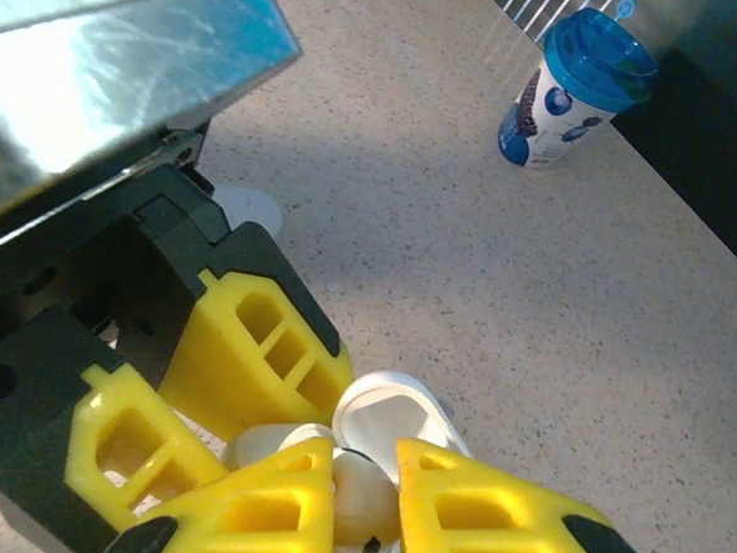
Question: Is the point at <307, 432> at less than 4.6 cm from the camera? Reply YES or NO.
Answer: NO

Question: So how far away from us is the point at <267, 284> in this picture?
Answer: The depth is 11.1 cm.

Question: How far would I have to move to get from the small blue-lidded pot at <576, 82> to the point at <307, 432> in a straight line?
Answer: Just about 36.2 cm.

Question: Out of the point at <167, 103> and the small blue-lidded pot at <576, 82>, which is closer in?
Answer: Looks like the point at <167, 103>.

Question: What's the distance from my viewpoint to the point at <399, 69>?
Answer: It's about 45.7 cm away.

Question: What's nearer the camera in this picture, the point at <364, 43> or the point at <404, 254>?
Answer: The point at <404, 254> is the nearer one.

